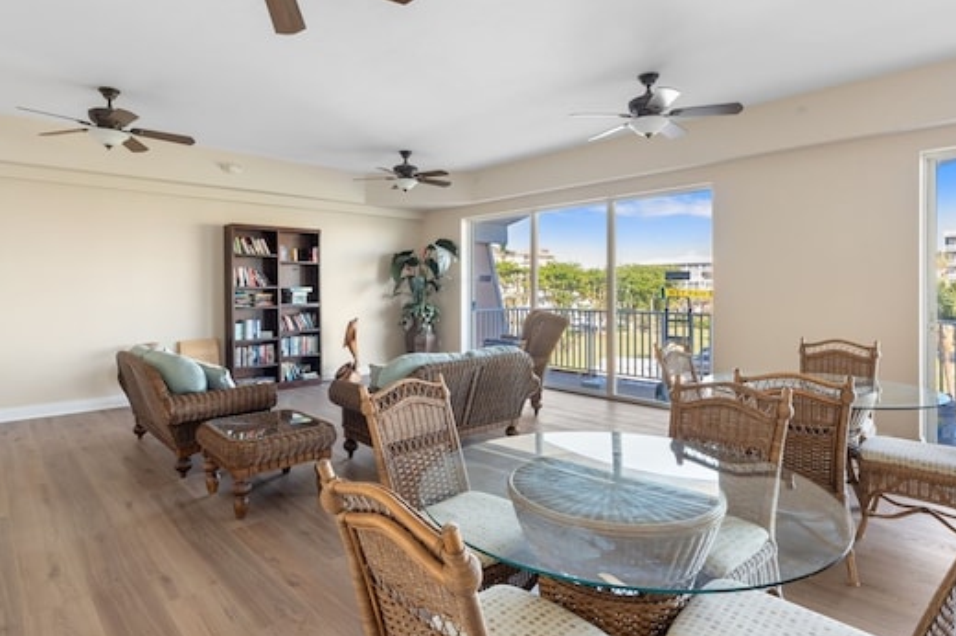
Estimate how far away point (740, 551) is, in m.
1.49
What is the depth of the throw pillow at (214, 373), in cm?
385.9
